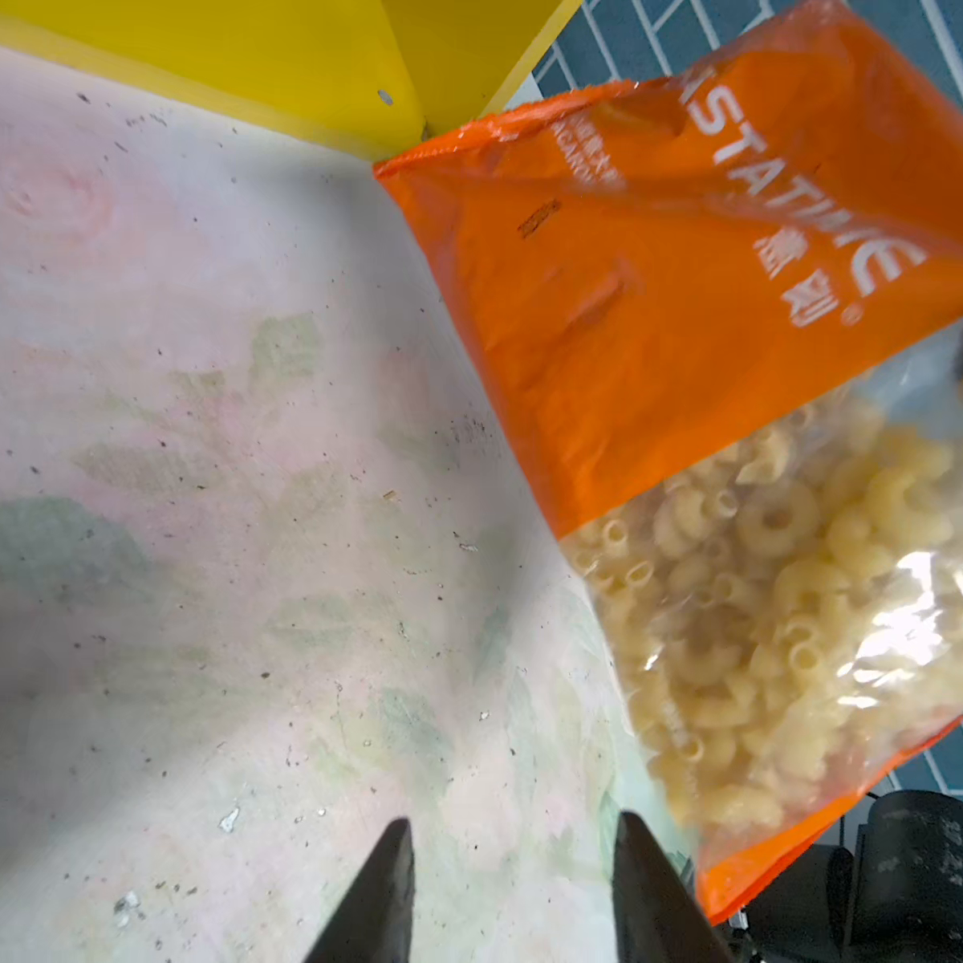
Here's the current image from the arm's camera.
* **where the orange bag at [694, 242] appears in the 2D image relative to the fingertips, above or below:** above
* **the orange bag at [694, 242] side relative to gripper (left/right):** right
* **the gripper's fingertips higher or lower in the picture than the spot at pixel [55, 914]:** higher
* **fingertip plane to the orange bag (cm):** 12
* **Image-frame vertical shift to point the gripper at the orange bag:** up
